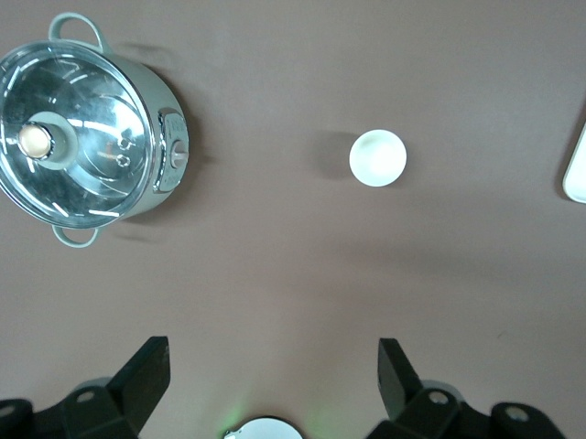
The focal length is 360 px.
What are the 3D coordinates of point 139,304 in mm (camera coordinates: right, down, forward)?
(-295, 152, 666)

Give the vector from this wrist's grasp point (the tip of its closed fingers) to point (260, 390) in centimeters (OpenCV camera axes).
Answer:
(-5.9, 26.4, 52.7)

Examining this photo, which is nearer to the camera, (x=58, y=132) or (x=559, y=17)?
(x=58, y=132)

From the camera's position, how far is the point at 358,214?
0.592m

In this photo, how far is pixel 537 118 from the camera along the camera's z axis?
0.534 m

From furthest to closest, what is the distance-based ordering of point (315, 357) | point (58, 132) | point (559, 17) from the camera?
1. point (315, 357)
2. point (559, 17)
3. point (58, 132)

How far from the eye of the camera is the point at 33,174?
0.483 metres

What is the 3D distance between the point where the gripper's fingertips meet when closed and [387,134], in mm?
397

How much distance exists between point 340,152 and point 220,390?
515 millimetres

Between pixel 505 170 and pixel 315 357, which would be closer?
pixel 505 170

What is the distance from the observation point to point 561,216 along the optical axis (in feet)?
1.856

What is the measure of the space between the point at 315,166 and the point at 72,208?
366 millimetres

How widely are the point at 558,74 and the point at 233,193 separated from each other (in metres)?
0.526

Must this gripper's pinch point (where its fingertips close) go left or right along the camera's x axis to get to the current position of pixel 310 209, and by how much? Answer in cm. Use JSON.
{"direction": "right", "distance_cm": 3.5}

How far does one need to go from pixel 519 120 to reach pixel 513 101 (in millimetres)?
31

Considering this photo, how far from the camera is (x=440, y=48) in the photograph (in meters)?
0.521

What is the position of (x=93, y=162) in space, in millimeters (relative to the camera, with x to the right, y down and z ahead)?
(-311, -94, 542)

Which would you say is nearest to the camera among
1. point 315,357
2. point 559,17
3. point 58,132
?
point 58,132

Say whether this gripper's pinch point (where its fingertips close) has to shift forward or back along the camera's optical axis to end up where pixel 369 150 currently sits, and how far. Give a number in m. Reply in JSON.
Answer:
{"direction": "forward", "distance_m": 0.347}

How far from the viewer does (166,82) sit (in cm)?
56.4

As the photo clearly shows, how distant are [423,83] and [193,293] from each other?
52.4cm

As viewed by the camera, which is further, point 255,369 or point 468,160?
point 255,369

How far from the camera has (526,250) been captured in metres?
0.584

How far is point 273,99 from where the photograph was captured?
55.7 cm

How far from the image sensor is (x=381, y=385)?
0.144 metres

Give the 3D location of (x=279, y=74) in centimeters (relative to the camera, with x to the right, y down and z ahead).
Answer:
(-2.5, -23.1, 54.8)

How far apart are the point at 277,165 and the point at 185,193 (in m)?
0.167
